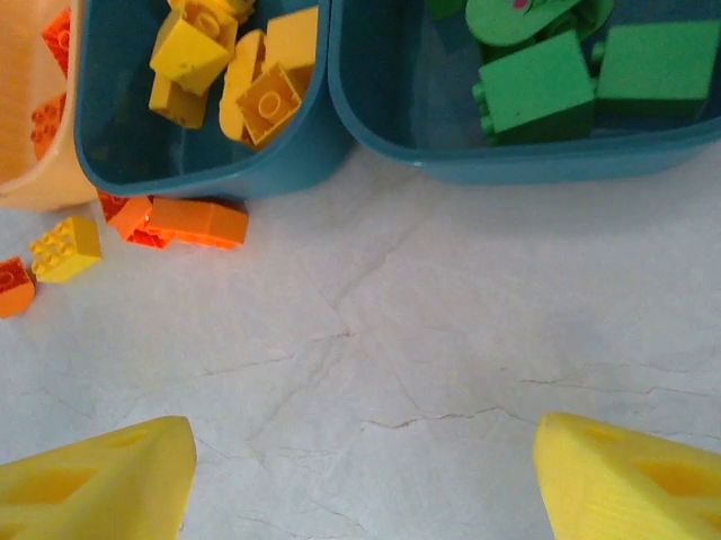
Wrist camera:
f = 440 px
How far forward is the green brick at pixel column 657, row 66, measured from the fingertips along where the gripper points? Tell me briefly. 12.4 centimetres forward.
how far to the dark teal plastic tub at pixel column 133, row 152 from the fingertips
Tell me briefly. 25.3 centimetres, roughly.
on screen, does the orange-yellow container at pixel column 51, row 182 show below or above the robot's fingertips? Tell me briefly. The orange-yellow container at pixel column 51, row 182 appears above the robot's fingertips in the 2D image.
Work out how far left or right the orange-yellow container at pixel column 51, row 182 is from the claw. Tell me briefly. That's 19.2 centimetres to the left.
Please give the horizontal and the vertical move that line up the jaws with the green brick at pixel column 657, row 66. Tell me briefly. It needs 11.7 centimetres to the right and 6.9 centimetres up.
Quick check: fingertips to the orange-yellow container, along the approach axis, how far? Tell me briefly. 20.0 centimetres or so.
